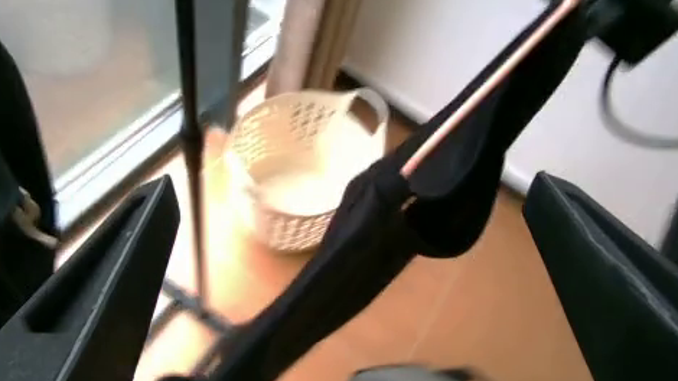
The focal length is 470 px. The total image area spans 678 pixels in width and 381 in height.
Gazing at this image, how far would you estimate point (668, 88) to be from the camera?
4.088 feet

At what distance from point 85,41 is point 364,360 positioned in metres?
1.09

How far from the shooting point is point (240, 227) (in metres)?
1.43

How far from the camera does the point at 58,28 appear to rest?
101.3 cm

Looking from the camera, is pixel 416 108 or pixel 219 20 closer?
pixel 219 20

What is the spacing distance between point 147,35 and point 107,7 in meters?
0.16

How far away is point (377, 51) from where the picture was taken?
171.7 centimetres

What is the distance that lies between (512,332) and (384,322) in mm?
405

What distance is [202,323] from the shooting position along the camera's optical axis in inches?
48.97

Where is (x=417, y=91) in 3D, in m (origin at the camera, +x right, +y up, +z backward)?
(0.282, 0.361, -1.729)

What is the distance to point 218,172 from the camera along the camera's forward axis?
1.52 meters

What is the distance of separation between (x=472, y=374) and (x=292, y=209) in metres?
0.70

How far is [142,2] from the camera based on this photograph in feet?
3.80

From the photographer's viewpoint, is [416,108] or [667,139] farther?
[416,108]

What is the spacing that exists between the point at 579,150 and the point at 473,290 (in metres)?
0.55

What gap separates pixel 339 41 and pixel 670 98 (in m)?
0.93

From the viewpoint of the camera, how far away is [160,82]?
1.41 m

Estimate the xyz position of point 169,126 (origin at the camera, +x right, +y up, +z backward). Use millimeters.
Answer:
(-547, 207, -1482)

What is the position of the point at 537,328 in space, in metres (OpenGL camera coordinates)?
(0.613, -0.428, -1.453)

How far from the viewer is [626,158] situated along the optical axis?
56.06 inches
